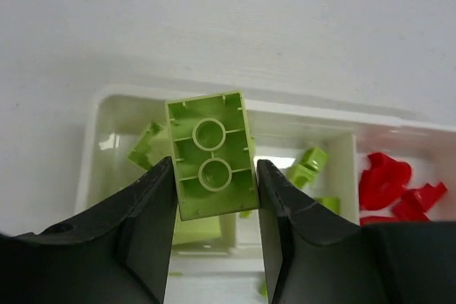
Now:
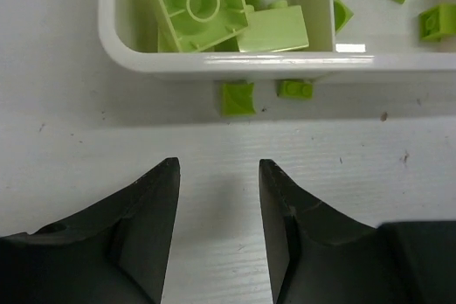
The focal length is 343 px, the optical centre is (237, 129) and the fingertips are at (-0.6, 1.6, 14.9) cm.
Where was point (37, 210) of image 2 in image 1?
out of view
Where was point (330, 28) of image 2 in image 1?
[234, 229]
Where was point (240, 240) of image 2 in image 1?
out of view
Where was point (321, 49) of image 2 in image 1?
[227, 243]
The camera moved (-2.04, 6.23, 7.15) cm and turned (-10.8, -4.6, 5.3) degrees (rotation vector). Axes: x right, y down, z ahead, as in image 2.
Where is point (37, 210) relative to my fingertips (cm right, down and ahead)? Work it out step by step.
In image 1: out of view, so can't triangulate
Depth by eye ≈ 16.2 cm
Right of the camera ≈ -9.6 cm
Down from the camera ≈ 3.9 cm
From the fingertips = (right, down, depth) − fingertips = (-9.6, 3.9, 16.2) − (-0.6, 1.6, 14.9) = (-9.0, 2.3, 1.3) cm
Would the fingertips close on that exact spot? no
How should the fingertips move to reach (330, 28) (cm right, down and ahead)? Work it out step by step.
In image 1: (234, 229)
Lens distortion: small
Corrected for the turn = (234, 229) rotated by (10.8, 4.6, -5.3) degrees = (267, 161)
Parallax in y = 161 − 28 = 133 px
Pixels from centre = 161 − 129 = 32 px
Depth = (focal length × move down − pixels from centre × move ahead) ÷ parallax = (343 × 6.23 − 32 × 7.15) ÷ 133 = (2136.89 − 228.8) ÷ 133 = 1908.09 ÷ 133 = 14.3 cm
Right of the camera = (x − centre x) × depth ÷ focal length = (330 − 237) × 14.3 ÷ 343 = 3.9 cm
Down from the camera = (y − centre y) × depth ÷ focal length = (28 − 129) × 14.3 ÷ 343 = -4.2 cm
From the fingertips = (right, down, depth) − fingertips = (3.9, -4.2, 14.3) − (-0.6, 1.6, 14.9) = (4.5, -5.8, -0.6) cm
Would the fingertips close on that exact spot? no
